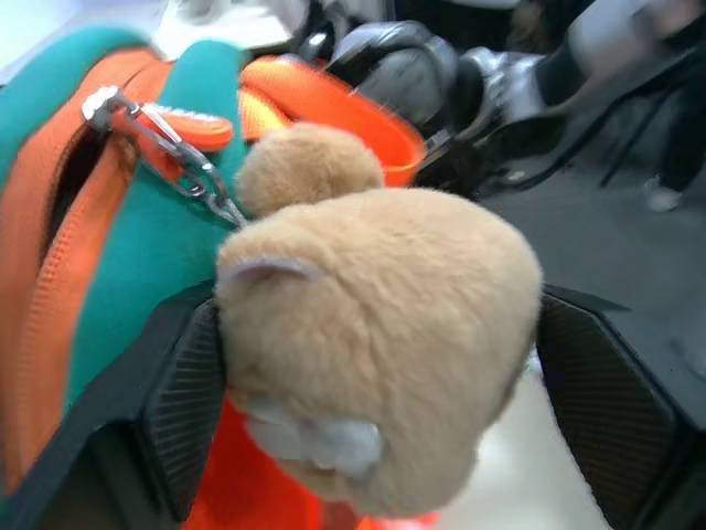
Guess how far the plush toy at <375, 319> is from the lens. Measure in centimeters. I'd say 7.1 cm.
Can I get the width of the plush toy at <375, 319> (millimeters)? Around 63 mm across.
